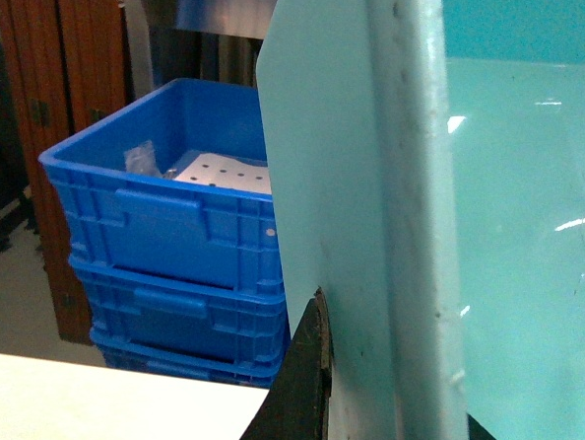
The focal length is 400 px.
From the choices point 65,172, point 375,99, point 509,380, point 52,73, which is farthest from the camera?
point 52,73

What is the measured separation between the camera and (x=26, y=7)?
76.7cm

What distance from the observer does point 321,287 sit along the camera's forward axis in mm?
100

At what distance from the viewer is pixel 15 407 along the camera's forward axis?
0.454m

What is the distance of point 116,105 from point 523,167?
0.834 metres

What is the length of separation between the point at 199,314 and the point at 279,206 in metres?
0.443

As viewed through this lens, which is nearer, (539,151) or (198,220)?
(539,151)

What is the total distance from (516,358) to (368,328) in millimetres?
129

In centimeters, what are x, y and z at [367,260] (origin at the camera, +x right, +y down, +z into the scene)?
(1.4, 0.8, 7.2)

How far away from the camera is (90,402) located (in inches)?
18.52

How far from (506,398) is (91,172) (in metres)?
0.466

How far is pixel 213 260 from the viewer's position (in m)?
0.513

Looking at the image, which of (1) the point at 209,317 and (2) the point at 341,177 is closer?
(2) the point at 341,177

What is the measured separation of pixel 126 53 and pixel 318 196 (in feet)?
2.753

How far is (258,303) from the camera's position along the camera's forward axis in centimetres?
52.0

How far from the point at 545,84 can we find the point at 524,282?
0.285 feet

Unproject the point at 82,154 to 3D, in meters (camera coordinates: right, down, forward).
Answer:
(-0.275, -0.086, 0.529)

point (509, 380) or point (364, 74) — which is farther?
point (509, 380)

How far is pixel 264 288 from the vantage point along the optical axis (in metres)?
0.517

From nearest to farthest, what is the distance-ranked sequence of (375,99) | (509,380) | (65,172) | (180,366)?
(375,99) < (509,380) < (65,172) < (180,366)

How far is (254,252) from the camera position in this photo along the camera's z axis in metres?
0.492

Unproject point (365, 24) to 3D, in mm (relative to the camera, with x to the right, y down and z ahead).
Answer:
(11, -31, 62)

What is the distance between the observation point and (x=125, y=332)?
2.022 ft
